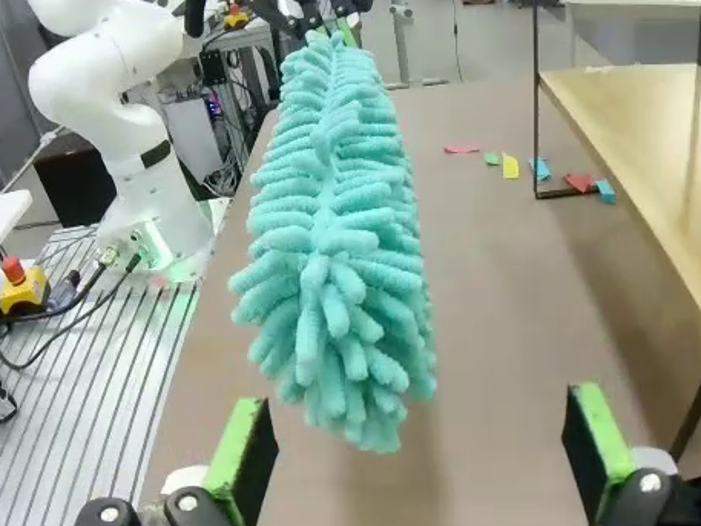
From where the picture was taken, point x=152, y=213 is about 83.8 centimetres away.
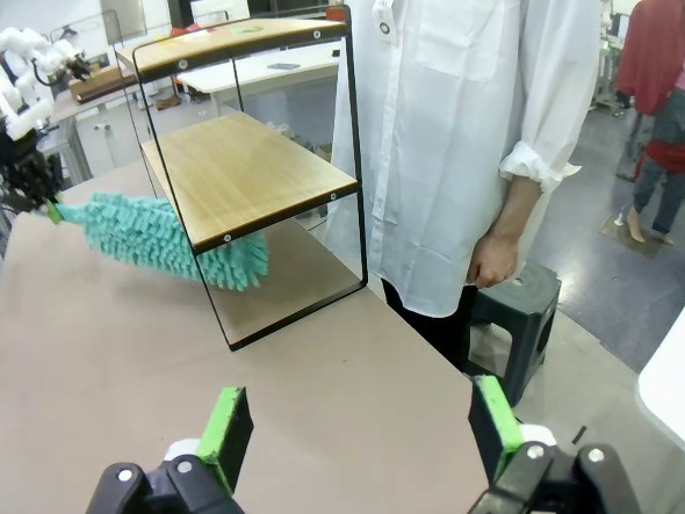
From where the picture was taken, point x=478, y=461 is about 35.8 centimetres away.
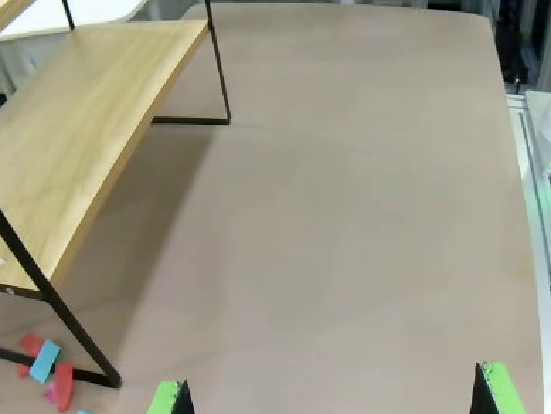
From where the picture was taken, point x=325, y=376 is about 44.8 centimetres away.
